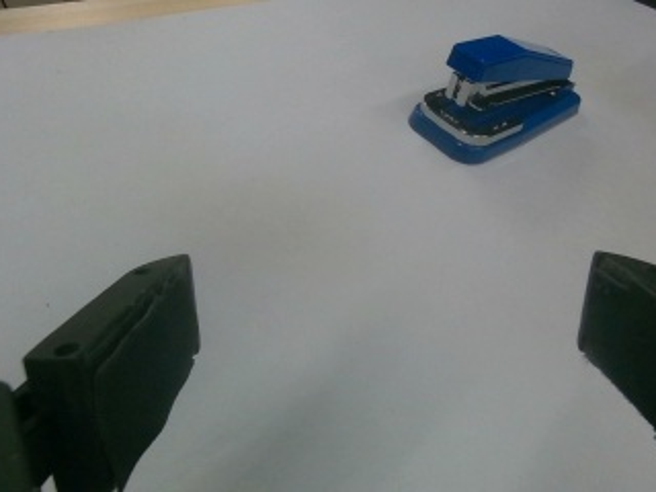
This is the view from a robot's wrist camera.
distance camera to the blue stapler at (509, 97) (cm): 27.2
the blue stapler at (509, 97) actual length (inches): 4.2
